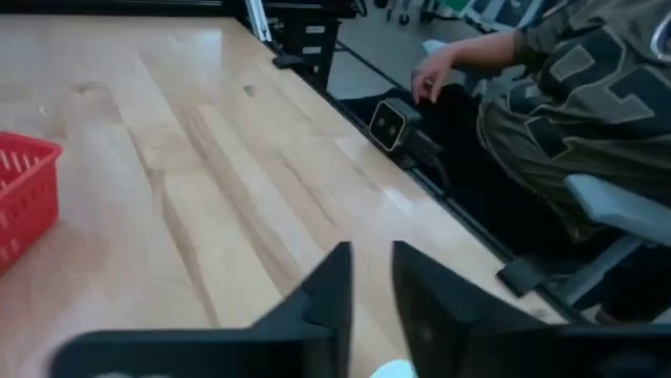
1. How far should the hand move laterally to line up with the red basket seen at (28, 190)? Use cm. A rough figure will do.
left 19 centimeters
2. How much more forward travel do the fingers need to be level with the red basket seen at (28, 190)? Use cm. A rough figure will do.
roughly 9 centimeters
